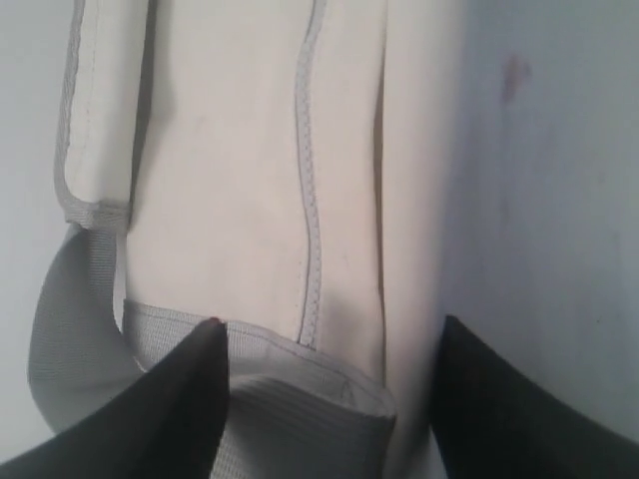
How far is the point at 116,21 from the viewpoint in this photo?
0.15 meters

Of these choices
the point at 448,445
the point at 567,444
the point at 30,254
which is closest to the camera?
the point at 567,444

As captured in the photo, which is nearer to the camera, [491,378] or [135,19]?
[491,378]

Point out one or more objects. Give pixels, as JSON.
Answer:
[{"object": "grey webbing strap", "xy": [301, 420]}]

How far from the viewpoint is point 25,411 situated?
0.690ft

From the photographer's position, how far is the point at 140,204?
6.71 inches

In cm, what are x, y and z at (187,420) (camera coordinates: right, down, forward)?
(-2.2, 3.5, 8.5)

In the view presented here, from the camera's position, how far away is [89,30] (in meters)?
0.15

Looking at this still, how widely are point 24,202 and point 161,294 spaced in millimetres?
102

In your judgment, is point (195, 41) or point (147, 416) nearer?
point (147, 416)

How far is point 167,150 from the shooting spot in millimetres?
162

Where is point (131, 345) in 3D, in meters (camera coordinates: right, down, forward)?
(-0.059, 0.040, 0.156)

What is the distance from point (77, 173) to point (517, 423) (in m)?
0.14

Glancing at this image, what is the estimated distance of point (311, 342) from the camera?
0.11 metres

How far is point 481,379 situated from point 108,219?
123 mm

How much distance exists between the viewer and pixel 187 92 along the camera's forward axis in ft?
0.53

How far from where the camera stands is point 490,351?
0.10 metres

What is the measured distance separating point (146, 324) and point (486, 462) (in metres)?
0.11
